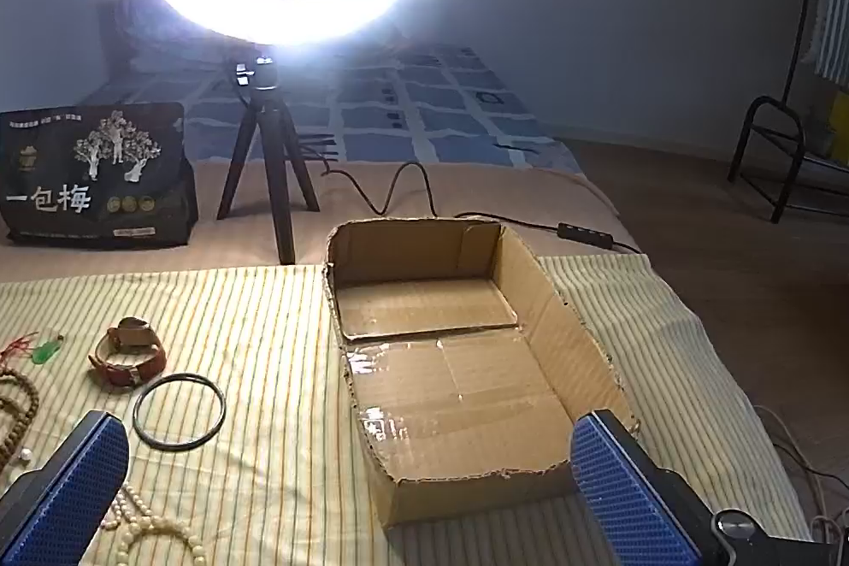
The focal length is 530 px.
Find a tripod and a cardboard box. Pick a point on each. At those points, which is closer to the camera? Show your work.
Tripod: pixel (263, 109), depth ≈ 49.1 cm
Cardboard box: pixel (472, 371), depth ≈ 39.9 cm
Compare the depths: 39.9 < 49.1
Closer: cardboard box
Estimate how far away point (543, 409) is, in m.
0.363
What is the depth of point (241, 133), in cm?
53.2
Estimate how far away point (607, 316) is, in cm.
45.6
